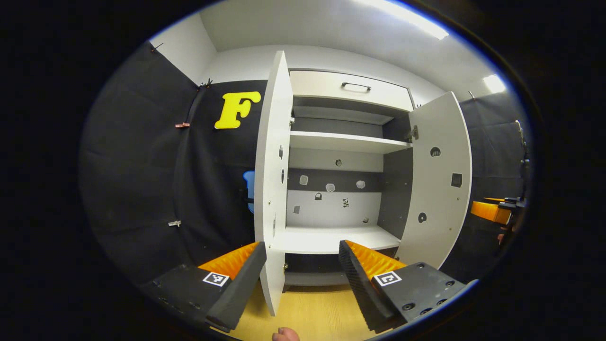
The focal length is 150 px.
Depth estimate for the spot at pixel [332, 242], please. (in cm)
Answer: 58.6
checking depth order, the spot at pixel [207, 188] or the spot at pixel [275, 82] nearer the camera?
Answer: spot at pixel [275, 82]
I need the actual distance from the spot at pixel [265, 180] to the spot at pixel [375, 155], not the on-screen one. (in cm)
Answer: 73.7
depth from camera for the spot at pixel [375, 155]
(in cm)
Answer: 79.5
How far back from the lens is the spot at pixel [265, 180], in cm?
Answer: 22.6
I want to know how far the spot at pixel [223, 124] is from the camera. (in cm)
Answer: 81.8
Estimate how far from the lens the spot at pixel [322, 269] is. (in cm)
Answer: 61.8
